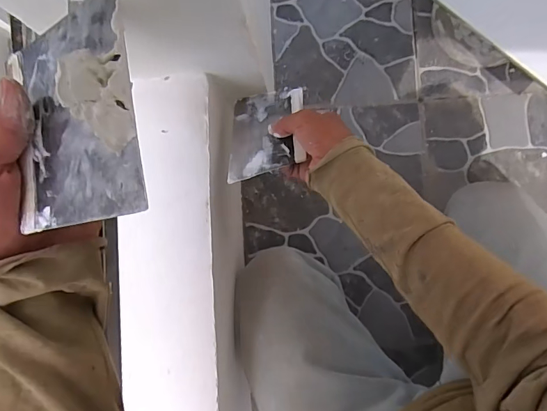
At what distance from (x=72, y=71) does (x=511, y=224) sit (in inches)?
19.67

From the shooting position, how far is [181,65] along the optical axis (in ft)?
1.549

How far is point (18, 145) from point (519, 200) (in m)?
0.571

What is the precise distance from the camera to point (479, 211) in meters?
0.526

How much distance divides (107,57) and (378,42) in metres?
0.578

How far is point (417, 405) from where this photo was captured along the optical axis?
39.9 centimetres

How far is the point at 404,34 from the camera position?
2.283ft

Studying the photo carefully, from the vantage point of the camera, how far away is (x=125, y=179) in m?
0.220

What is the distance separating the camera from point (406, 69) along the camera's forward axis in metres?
0.691

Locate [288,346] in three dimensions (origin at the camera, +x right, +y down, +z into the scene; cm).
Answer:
(1.8, 16.8, 47.7)

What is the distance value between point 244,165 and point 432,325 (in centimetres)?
26.4

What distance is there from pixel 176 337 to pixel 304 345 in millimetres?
151

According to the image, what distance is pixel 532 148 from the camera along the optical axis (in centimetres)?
66.7

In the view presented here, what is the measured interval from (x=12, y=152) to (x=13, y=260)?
65 millimetres

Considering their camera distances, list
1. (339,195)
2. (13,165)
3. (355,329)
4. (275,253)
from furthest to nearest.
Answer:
(275,253), (355,329), (339,195), (13,165)

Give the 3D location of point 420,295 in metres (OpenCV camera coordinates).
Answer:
(0.130, 0.080, 0.353)

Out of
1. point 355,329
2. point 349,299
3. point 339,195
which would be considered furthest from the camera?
point 349,299

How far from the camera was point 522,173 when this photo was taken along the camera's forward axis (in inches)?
26.16

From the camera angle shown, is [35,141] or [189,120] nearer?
[35,141]

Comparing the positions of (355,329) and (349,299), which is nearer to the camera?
(355,329)

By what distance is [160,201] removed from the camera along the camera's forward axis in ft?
1.518

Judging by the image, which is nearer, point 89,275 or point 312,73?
point 89,275

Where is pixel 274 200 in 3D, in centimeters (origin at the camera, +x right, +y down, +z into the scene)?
(0.2, -0.9, 68.5)
